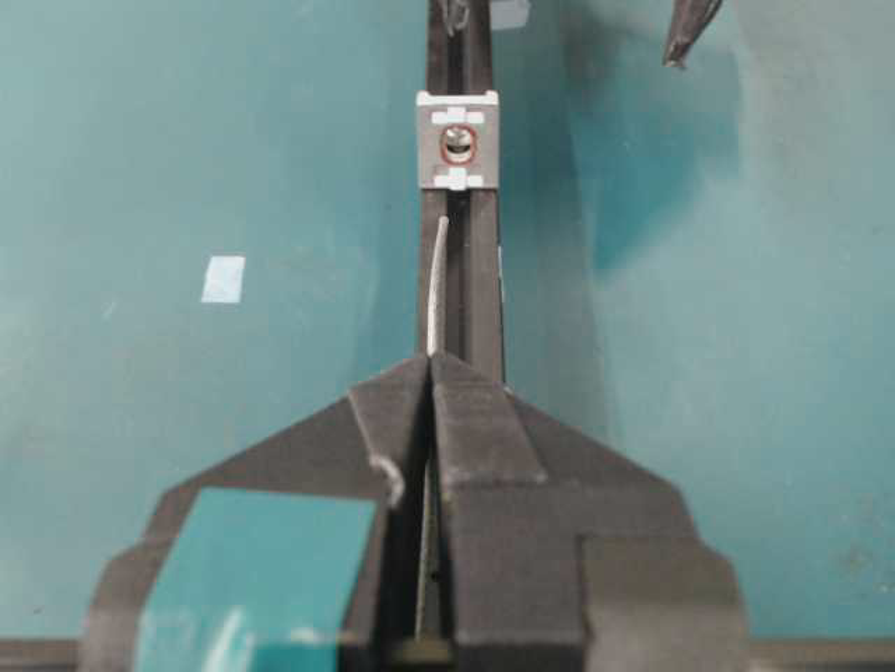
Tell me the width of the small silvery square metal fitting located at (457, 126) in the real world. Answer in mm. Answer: 19
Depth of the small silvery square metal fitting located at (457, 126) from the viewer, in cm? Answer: 21.4
